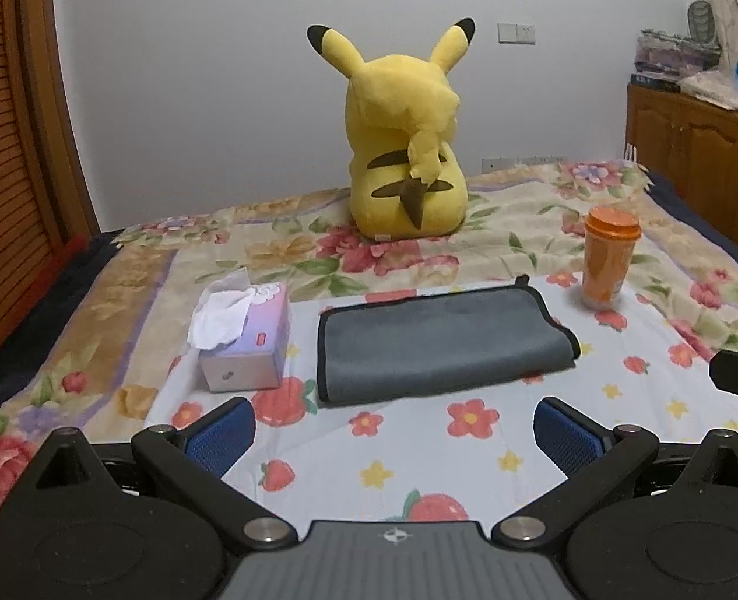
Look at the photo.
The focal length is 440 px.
From this vantage point, how far off is pixel (197, 53)? Round it.
Answer: Pixel (197, 53) has a depth from the camera of 1.4 metres.
Which is more close to camera, pixel (572, 351) or pixel (92, 106)?
Answer: Of pixel (572, 351) and pixel (92, 106), the camera is closer to pixel (572, 351).
How far back from the lens is pixel (253, 82)? Round it.
Answer: The range from the camera to pixel (253, 82) is 1.5 metres.
Depth reading at pixel (222, 178)? Round it.
Answer: Measured from the camera, pixel (222, 178) is 1.7 metres away.
